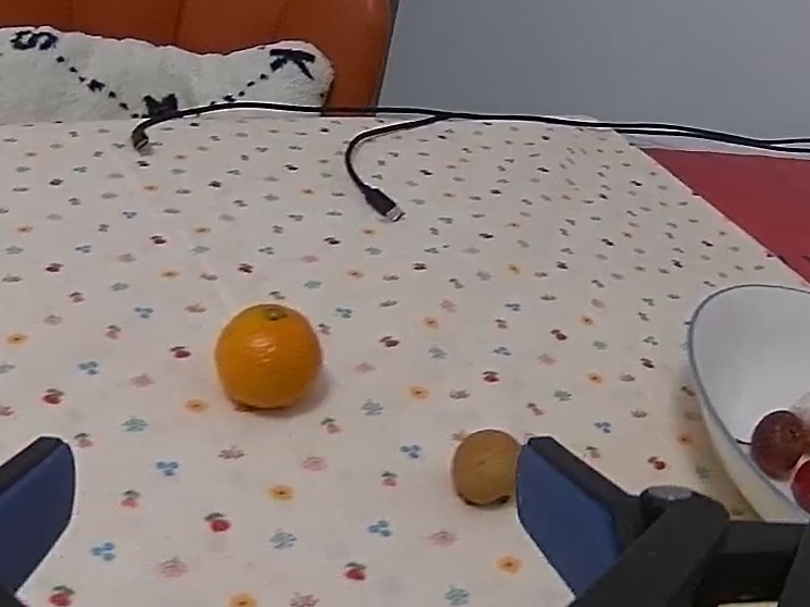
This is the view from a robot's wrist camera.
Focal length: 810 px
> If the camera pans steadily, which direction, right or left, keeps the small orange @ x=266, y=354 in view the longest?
left
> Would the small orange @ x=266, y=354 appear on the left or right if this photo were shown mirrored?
right
